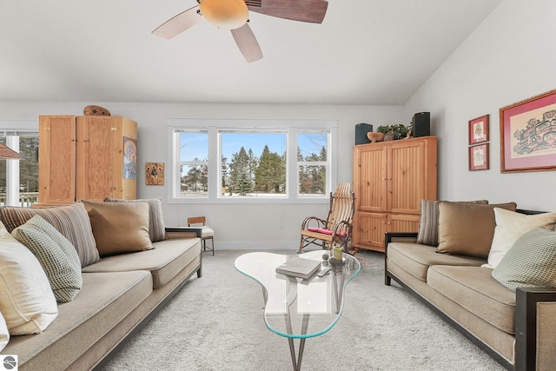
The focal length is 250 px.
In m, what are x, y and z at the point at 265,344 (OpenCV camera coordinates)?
(-0.09, 1.09, 1.71)

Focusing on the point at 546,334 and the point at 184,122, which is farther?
the point at 184,122

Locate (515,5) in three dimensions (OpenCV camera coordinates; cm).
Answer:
(221, -167, 231)

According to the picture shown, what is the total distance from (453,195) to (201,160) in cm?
388

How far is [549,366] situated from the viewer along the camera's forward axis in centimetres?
124

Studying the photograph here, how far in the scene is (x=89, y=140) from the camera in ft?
12.2

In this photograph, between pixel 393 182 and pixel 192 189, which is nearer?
pixel 393 182

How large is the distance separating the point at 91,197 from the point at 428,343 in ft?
14.5

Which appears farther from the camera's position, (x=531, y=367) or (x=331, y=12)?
(x=331, y=12)

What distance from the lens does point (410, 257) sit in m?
2.27

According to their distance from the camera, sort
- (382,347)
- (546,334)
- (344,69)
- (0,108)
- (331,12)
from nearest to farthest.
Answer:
1. (546,334)
2. (382,347)
3. (331,12)
4. (344,69)
5. (0,108)

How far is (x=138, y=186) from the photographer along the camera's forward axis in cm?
427

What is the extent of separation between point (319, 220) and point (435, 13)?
9.20ft

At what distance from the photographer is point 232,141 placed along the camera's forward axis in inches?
176

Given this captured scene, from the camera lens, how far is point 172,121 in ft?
14.0

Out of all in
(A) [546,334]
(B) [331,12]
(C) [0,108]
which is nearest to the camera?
(A) [546,334]

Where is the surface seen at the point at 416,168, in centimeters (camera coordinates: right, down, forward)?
(196, -23, 352)

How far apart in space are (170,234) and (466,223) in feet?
9.91

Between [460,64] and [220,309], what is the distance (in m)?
3.86

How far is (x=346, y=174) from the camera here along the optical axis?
14.4 ft

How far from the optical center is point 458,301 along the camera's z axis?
1663 millimetres

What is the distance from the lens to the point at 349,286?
8.86 feet

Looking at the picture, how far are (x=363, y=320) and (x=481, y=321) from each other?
794mm
